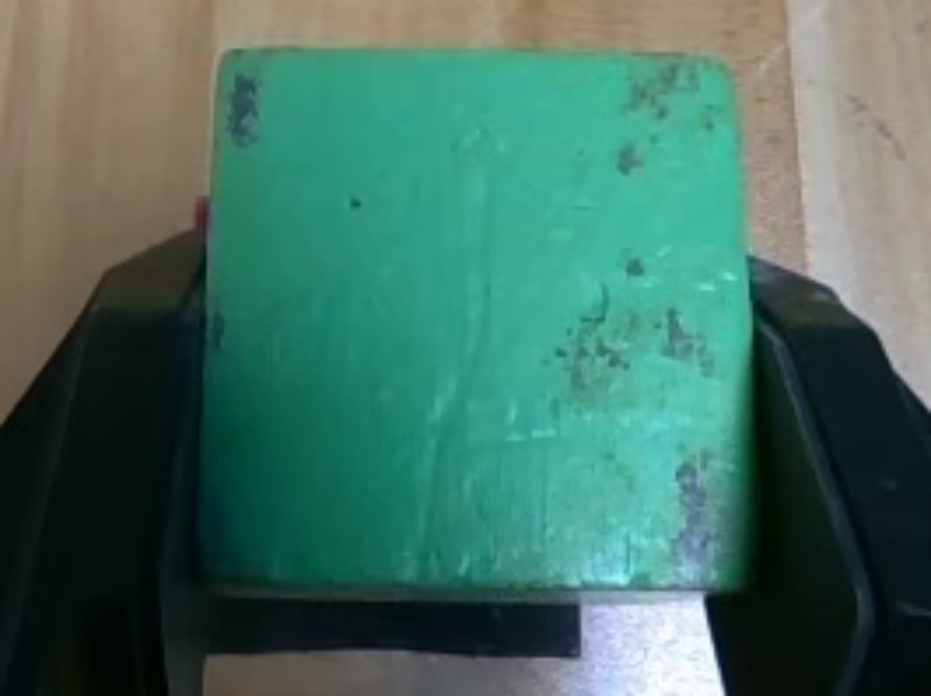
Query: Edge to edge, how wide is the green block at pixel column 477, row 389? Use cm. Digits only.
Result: 3.9
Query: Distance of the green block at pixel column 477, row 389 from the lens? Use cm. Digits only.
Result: 9.9
